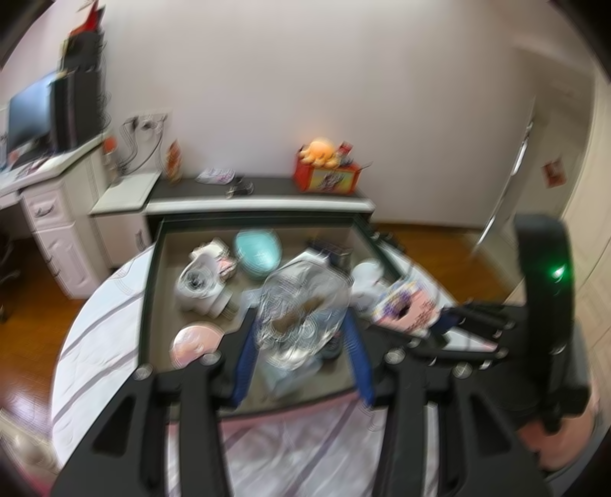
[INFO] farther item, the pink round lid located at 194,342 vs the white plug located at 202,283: The white plug
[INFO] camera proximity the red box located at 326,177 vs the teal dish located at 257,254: The teal dish
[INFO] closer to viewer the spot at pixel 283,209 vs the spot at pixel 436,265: The spot at pixel 283,209
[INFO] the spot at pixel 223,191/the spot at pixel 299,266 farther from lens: The spot at pixel 223,191
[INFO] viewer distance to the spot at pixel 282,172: 136 cm
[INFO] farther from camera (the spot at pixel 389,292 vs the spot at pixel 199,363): The spot at pixel 389,292
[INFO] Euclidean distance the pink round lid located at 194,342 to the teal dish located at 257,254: 14 cm
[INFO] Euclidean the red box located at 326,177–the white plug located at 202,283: 112 cm
